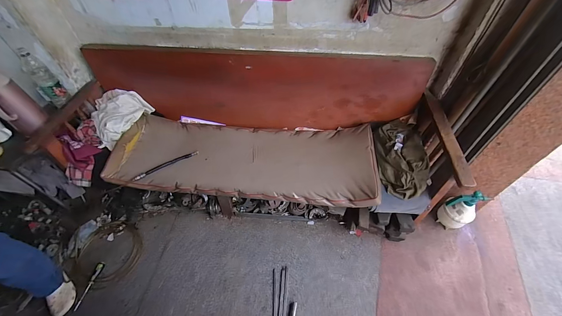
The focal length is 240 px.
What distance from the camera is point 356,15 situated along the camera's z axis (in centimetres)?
104.0

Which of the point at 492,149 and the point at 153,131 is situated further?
the point at 153,131

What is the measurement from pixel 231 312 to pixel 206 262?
0.899ft

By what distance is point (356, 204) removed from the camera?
3.665 feet

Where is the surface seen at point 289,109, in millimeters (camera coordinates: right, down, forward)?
(47, -285, 1410)

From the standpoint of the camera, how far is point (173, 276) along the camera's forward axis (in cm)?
123.4

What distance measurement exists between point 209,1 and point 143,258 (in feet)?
4.436

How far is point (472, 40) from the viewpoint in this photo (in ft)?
3.346

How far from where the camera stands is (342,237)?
4.514 feet

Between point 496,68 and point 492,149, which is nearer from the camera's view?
point 496,68

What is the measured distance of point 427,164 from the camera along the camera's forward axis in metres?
1.099

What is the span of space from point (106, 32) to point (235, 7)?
71.5 centimetres

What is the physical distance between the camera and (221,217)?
143.1 cm

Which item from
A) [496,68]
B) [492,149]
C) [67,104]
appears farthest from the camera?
[67,104]

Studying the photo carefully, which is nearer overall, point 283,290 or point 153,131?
point 283,290

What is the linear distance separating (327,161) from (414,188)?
1.385 feet

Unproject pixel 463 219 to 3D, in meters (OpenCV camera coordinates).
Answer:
(0.980, 0.332, 1.289)

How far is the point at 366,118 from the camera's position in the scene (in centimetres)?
135.0

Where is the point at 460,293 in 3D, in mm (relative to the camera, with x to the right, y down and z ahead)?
(904, 686, 1211)

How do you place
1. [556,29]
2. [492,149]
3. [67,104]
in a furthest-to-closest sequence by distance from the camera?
[67,104], [492,149], [556,29]

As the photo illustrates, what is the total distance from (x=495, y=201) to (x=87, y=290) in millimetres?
2401

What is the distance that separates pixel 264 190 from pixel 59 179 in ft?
3.282

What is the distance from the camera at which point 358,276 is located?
1.237m
